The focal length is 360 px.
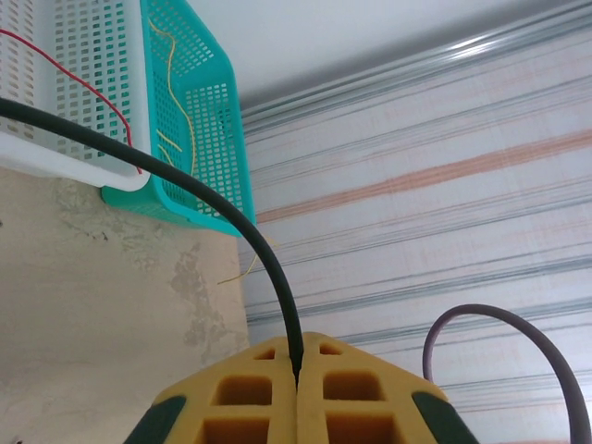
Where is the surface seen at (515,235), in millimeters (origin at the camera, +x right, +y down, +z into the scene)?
(430, 30, 688)

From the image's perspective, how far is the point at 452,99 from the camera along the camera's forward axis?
2.523 feet

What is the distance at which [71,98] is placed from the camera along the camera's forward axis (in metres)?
0.38

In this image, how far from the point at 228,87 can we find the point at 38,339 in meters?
0.51

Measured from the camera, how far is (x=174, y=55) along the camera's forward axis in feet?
2.01

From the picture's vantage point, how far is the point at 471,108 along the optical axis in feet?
2.48

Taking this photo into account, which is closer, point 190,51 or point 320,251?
point 190,51

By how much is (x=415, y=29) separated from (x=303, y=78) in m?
0.27

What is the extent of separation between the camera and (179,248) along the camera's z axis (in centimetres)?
57.0

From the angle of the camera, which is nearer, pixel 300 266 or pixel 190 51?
pixel 190 51

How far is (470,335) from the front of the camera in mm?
679

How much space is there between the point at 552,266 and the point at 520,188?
0.520ft

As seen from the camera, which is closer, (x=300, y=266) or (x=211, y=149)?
(x=211, y=149)

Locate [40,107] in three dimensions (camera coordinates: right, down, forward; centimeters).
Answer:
(-26.3, -11.7, 37.2)

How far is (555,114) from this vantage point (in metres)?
0.71

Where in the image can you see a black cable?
(277, 277)

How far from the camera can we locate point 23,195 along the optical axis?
1.116 ft

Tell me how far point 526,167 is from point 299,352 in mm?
788
